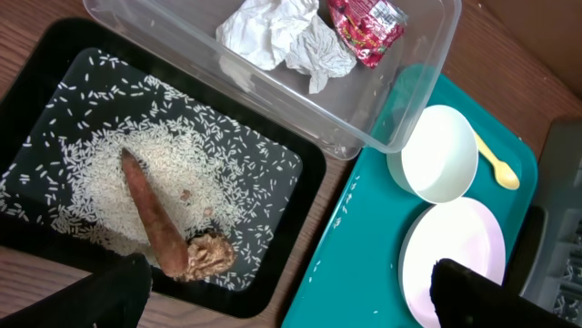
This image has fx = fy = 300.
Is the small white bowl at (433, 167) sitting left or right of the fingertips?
right
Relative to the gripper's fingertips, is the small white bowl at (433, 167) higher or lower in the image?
higher
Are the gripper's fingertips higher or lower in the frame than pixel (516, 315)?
higher
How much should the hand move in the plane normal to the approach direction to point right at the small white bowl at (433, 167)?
193 mm right, 107 mm down
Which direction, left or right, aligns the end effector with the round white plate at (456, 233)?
right
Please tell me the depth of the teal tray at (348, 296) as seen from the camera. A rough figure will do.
approx. 366 mm
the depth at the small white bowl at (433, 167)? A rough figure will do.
approx. 403 mm
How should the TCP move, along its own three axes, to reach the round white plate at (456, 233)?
234 mm right, 200 mm down, 264 mm forward
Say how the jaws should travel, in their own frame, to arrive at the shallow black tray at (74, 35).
185 mm left, 62 mm up, 201 mm forward
